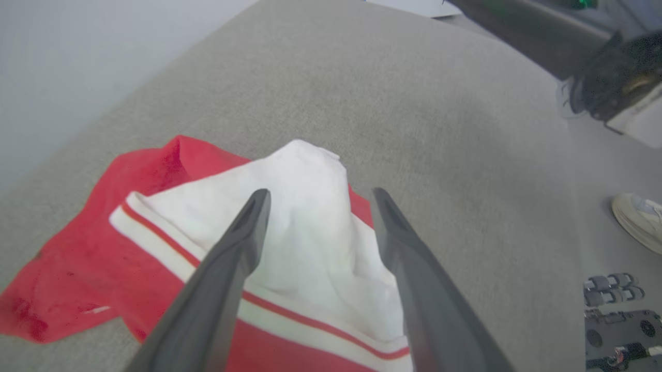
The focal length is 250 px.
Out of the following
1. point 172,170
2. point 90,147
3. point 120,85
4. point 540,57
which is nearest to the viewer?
point 540,57

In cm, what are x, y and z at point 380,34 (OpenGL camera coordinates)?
(7.5, 21.3, -37.0)

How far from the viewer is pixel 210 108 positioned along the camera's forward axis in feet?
0.868

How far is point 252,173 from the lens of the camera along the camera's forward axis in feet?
0.477

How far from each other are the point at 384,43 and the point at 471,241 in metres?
0.290

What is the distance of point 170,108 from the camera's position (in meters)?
0.266

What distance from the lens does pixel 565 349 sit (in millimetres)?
169

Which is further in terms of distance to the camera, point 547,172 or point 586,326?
point 547,172

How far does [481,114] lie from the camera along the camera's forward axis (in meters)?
0.286

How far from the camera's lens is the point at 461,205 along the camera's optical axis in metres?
0.221

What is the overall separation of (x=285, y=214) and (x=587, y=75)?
6.11 inches

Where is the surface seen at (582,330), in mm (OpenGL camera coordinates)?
(187, -113, -175)

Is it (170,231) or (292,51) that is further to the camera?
(292,51)

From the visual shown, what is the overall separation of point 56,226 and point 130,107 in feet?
0.476

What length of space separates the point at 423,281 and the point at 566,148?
31.6 cm

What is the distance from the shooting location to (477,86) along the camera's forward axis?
12.34 inches

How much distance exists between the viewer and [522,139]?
0.888 ft
